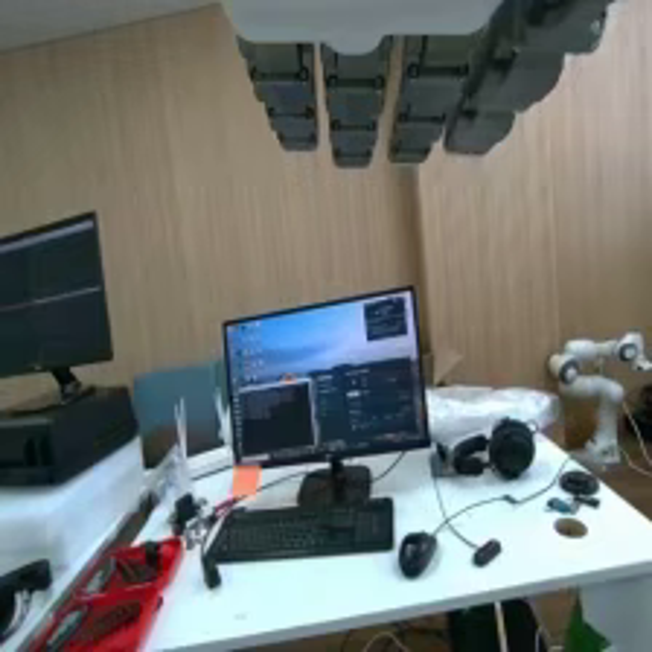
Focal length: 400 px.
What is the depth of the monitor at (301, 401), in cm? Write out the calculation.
Physical size ≈ 53.6 cm
Endpoints: (230, 408), (424, 390)
Size in pixels = √((424 − 230)² + (408 − 390)²) = 195 px
Depth = focal length × physical size / size in pixels = 400 × 53.6 / 195 = 109.9 cm
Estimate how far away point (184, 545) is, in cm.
99.3
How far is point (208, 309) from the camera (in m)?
2.801
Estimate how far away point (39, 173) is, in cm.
271.2
